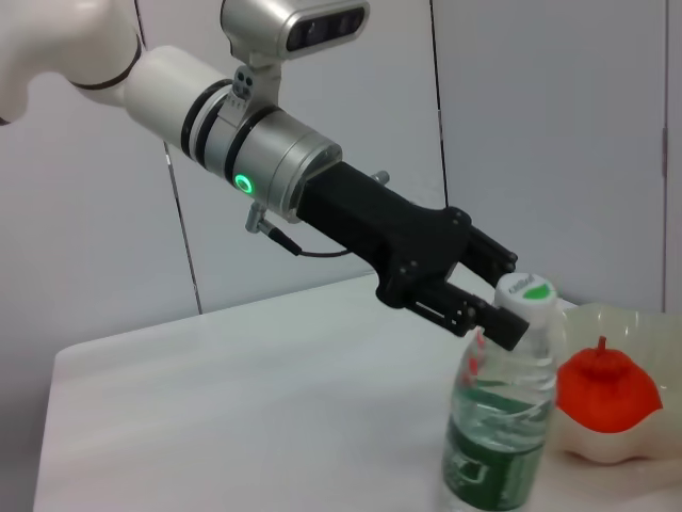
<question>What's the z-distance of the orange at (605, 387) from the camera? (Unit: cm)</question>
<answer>48.1</answer>
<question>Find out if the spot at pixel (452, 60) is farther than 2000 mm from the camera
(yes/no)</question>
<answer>No.</answer>
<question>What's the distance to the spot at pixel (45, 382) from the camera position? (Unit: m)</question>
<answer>0.855</answer>
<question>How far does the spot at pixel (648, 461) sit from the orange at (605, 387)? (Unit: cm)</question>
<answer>6.1</answer>
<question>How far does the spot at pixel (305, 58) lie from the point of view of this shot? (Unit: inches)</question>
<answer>34.5</answer>
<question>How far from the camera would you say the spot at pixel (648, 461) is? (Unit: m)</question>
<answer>0.478</answer>
